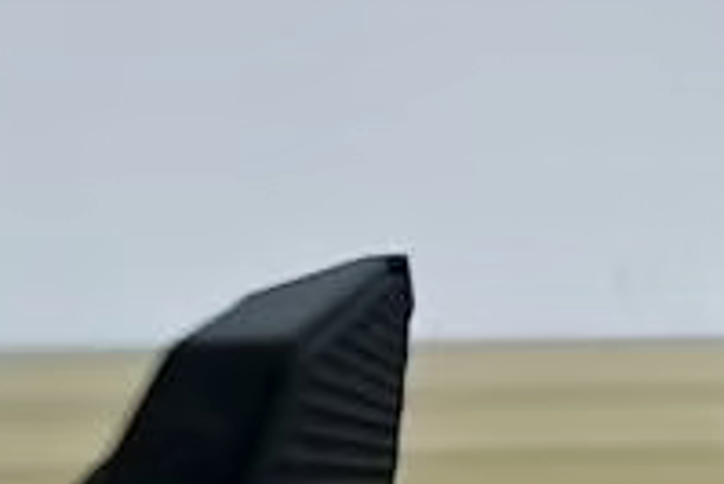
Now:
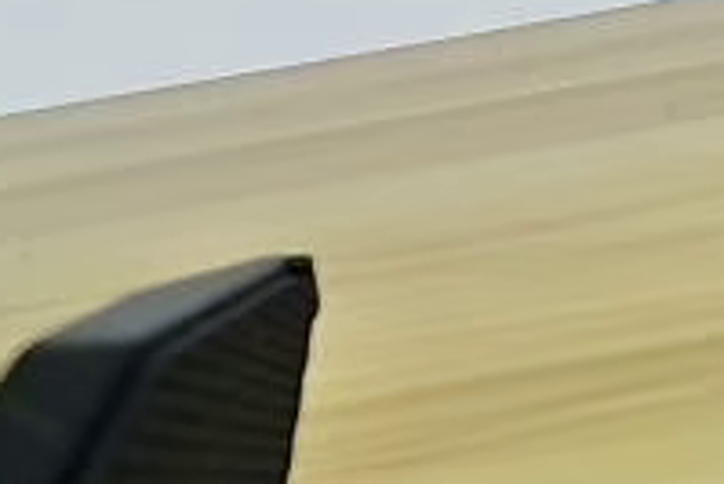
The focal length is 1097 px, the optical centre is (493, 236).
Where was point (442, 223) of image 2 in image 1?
out of view
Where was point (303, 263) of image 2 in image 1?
on the gripper
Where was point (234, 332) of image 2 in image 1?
on the gripper
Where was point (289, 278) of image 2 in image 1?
on the gripper
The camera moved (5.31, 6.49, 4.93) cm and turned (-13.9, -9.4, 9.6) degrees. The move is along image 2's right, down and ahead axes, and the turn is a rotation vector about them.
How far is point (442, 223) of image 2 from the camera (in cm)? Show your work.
Match in image 1: out of view, so can't triangulate
Estimated depth: about 36.6 cm
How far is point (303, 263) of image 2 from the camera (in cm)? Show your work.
Match in image 1: it moves with the camera, so can't triangulate
Estimated depth: about 9.5 cm
